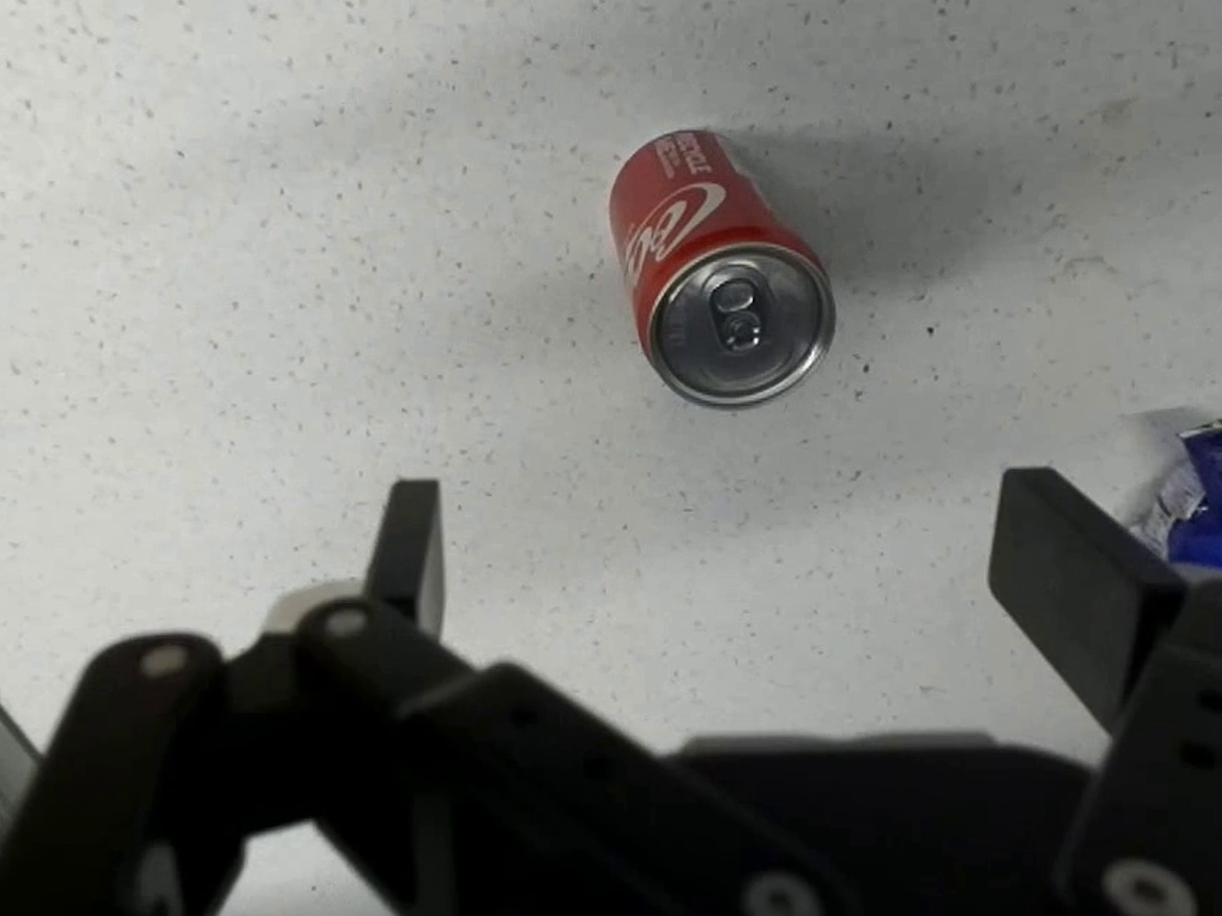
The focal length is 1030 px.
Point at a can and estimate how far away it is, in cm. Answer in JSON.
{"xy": [730, 291], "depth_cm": 27.9}
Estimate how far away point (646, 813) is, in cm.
7.8
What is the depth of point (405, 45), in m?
0.35
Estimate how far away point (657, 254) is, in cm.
28.4
